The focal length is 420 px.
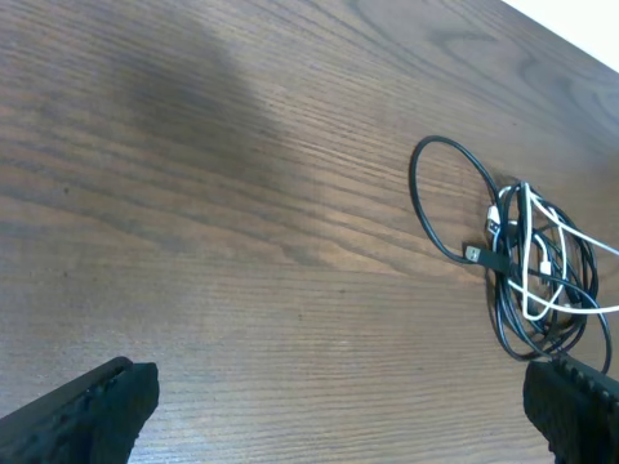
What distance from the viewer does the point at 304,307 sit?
0.950 ft

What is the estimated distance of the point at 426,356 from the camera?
1.077 ft

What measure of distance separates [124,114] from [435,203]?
0.25 m

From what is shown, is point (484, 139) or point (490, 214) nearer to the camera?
point (490, 214)

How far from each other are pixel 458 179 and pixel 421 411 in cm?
20.9

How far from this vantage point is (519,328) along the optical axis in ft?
1.22

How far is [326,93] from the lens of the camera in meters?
0.34

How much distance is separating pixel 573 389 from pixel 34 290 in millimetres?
241

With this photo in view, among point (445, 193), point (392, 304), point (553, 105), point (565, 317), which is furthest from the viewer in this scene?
point (553, 105)

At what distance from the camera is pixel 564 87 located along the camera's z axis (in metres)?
0.52

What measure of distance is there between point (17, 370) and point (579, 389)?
0.24 m

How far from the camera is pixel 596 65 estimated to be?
1.899ft

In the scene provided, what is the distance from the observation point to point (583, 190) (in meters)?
0.49

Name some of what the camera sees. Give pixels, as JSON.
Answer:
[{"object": "cables", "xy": [531, 263]}]

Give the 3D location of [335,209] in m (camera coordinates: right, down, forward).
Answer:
(0.021, -0.017, 0.318)

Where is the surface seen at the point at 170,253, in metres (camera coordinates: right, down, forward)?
(-0.082, 0.013, 0.257)

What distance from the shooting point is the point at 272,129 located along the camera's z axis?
30.7cm

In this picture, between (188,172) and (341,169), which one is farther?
(341,169)
